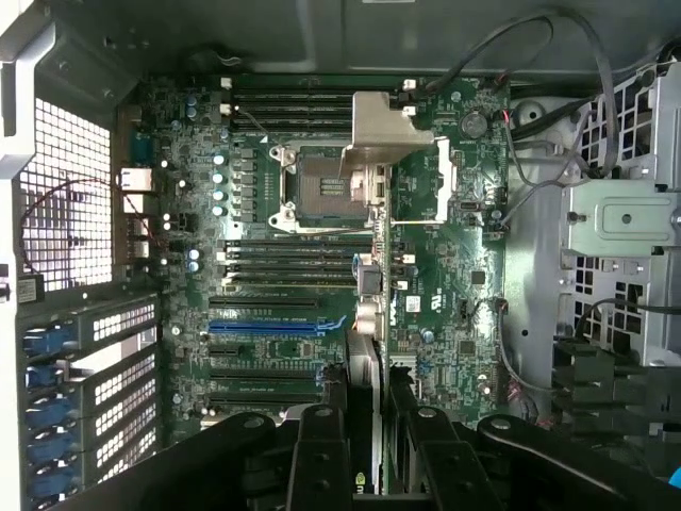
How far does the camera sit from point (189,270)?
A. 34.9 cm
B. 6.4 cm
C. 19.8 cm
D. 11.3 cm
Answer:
A.
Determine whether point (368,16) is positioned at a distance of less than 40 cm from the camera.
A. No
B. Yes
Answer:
B.
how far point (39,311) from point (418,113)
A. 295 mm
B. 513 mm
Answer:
A.
